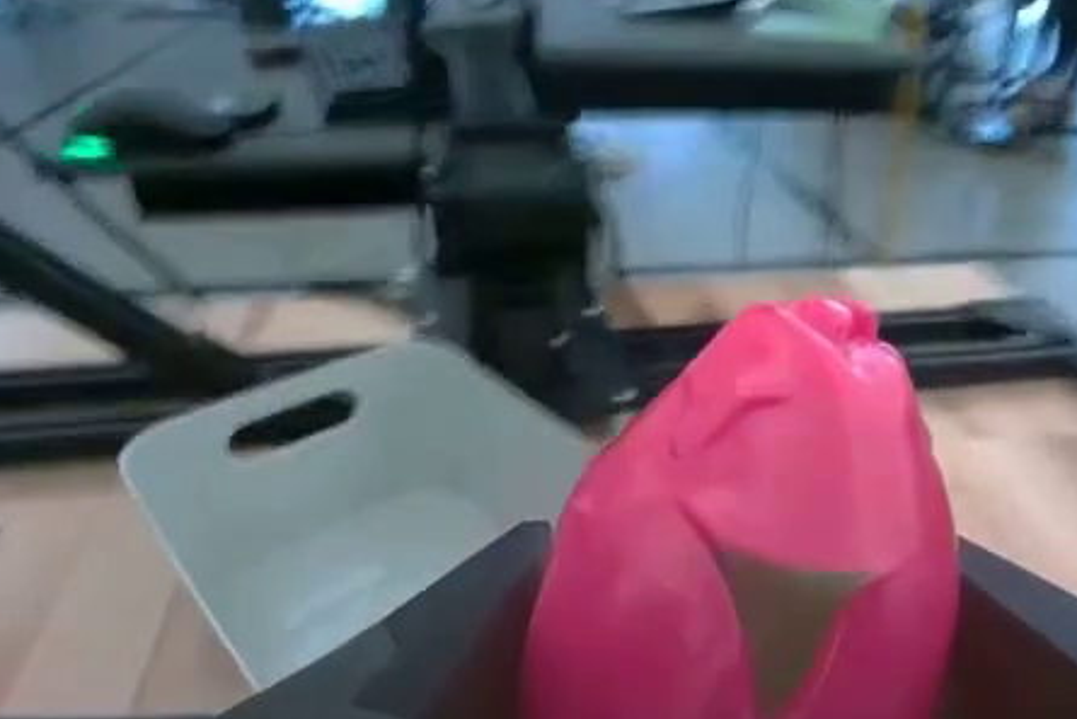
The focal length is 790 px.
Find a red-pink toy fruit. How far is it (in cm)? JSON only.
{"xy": [741, 628], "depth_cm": 7.3}
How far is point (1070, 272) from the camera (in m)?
2.831
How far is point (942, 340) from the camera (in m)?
0.543
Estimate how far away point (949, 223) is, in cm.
320.3
